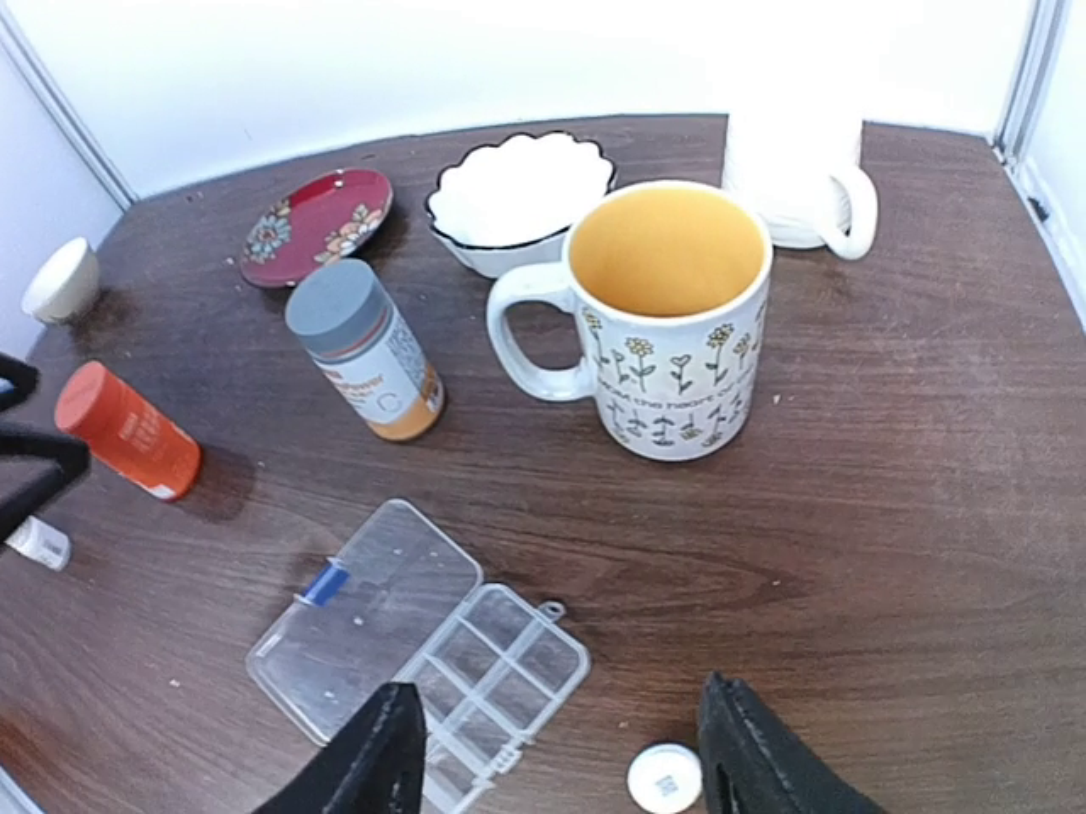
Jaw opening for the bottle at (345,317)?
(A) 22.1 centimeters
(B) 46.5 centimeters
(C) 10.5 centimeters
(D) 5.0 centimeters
D
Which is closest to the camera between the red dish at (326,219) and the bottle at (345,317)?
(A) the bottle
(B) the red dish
A
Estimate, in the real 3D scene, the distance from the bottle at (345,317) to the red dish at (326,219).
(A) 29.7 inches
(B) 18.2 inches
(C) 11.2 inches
C
